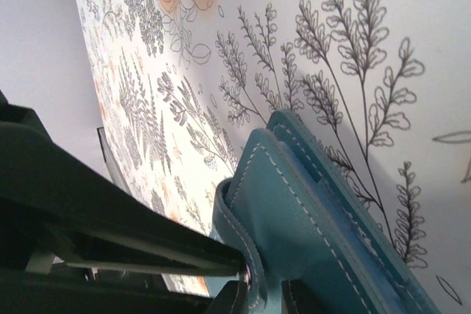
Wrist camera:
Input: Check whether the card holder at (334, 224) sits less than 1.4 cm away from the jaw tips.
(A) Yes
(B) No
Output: B
